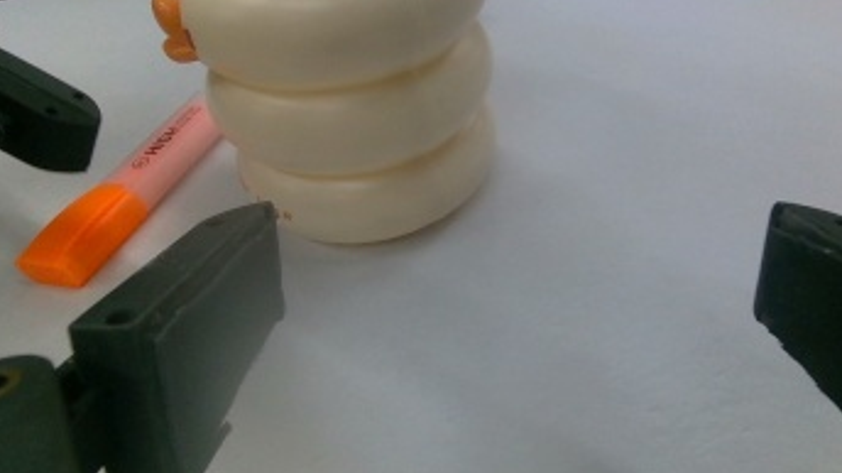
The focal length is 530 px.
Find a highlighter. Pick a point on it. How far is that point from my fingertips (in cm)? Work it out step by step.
Where the fingertips would meet: at (511, 219), depth: about 11.2 cm
Highlighter: at (123, 197), depth: about 20.8 cm
Ahead = object depth - fingertip depth = 20.8 - 11.2 = 9.6 cm
Right of the fingertips: about -14.5 cm
Down from the fingertips: about -0.3 cm
Distance = sqrt(ahead^2 + right^2 + down^2) = sqrt(9.6^2 + (-14.5)^2 + (-0.3)^2) = 17.4 cm
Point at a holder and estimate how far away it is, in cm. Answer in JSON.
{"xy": [348, 79], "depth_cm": 14.9}
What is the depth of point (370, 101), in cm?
15.6
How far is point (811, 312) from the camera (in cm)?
8.2
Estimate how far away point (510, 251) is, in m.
0.19
